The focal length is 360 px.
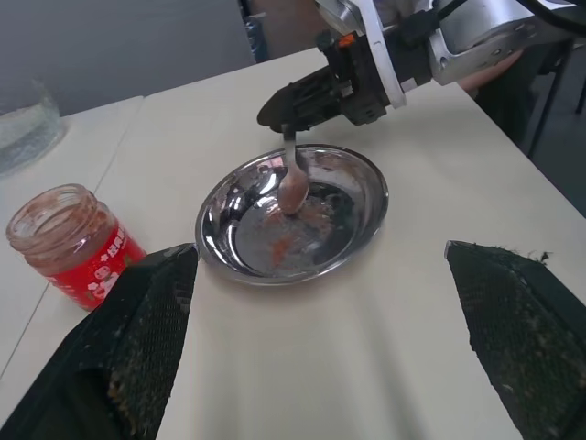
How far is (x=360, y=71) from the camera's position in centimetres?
25.4

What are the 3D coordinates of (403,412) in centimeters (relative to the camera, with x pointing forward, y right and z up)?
(18.1, 5.6, -9.6)

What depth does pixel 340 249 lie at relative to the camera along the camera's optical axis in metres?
0.250

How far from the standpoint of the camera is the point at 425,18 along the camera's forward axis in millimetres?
234

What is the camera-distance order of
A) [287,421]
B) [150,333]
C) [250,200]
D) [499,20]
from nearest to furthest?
[150,333], [287,421], [499,20], [250,200]

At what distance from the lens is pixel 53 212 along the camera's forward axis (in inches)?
8.77

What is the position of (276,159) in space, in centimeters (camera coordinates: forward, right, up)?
(29.7, -1.3, 5.1)

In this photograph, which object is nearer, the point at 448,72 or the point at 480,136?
the point at 448,72

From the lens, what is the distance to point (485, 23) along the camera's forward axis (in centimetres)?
22.5

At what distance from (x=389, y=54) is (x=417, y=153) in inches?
3.79

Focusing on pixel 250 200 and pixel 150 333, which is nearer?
pixel 150 333

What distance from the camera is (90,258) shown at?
0.760 ft

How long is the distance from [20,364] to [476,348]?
0.306 m

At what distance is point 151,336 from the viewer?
0.069 metres

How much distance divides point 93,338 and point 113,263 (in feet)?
0.675

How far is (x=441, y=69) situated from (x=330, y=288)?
169mm

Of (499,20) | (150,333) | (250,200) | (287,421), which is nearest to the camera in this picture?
(150,333)

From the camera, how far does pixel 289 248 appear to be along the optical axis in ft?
0.866

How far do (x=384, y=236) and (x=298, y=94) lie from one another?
0.129 metres

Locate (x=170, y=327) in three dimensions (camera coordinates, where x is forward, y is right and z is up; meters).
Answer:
(0.079, -0.027, -0.023)

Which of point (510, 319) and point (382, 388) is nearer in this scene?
point (510, 319)

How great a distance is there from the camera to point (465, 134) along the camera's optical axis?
31.9cm

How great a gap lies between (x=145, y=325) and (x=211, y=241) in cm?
20.4
